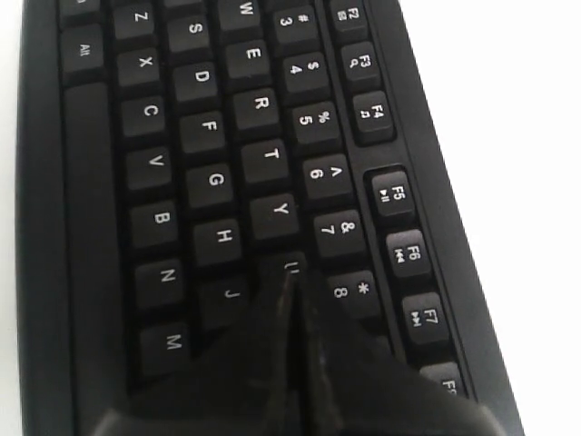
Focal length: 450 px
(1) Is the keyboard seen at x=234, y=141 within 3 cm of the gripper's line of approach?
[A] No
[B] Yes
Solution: [A]
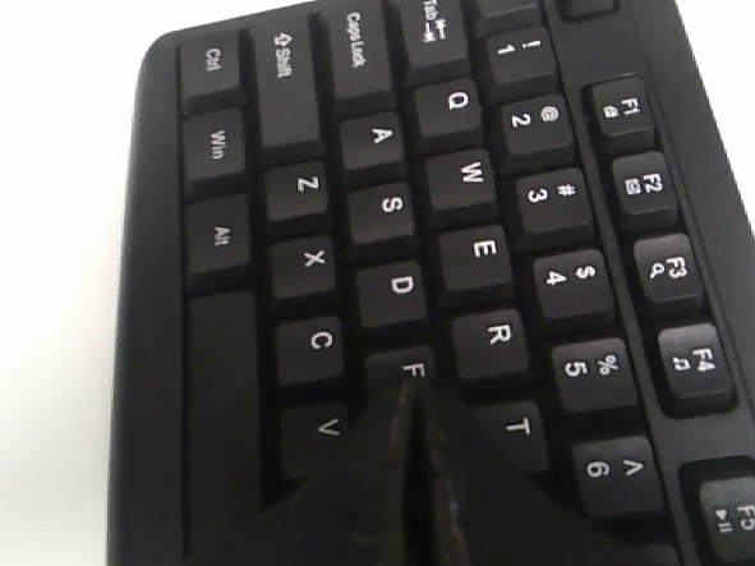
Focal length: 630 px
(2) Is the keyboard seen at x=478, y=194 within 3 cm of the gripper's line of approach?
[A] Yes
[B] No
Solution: [B]
